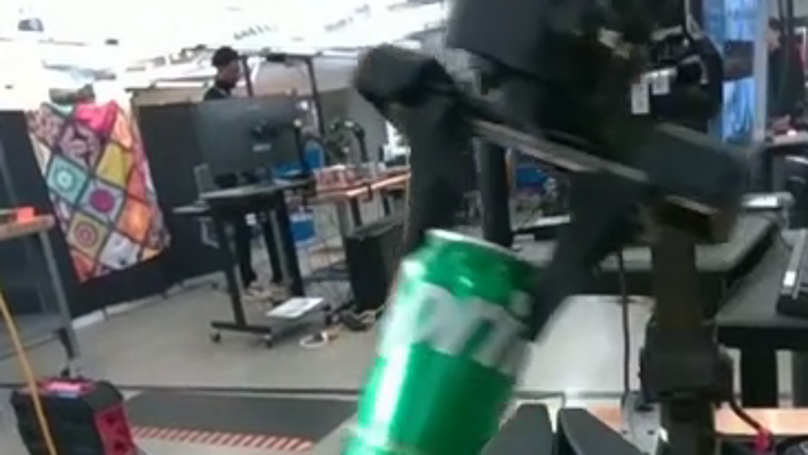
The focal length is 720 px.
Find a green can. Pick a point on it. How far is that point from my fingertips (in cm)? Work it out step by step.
Where the fingertips would meet: at (553, 436), depth ≈ 11.0 cm
Green can: at (436, 369), depth ≈ 28.8 cm
Forward = object depth − fingertip depth = 28.8 − 11.0 = 17.8 cm
Right of the fingertips ≈ -3.1 cm
Down from the fingertips ≈ 0.4 cm
Total distance = √(forward² + right² + down²) = √(17.8² + (-3.1)² + 0.4²) = 18.1 cm
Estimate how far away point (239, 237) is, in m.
4.81
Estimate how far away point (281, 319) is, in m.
4.50
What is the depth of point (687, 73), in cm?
55.3
